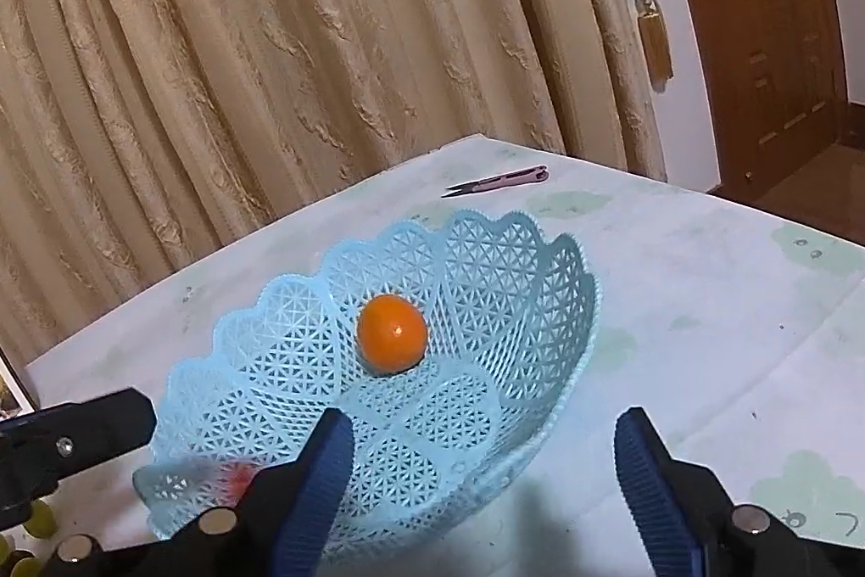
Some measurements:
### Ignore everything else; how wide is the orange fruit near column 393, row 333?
About 1.4 inches.

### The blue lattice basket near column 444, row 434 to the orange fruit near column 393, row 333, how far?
About 2.4 inches.

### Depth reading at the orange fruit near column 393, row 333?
About 10.0 inches.

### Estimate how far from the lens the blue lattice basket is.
About 8.5 inches.

